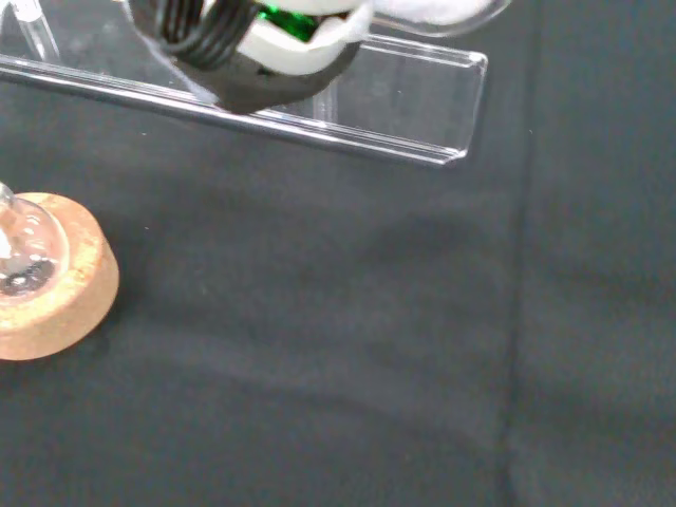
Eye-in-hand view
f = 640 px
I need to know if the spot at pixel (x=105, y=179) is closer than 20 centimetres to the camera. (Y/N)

N

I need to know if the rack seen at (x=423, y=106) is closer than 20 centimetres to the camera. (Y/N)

N

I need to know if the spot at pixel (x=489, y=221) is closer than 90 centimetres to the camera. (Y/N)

Y

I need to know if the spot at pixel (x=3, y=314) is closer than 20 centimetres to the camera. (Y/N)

N

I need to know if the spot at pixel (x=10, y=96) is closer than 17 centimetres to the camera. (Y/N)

N

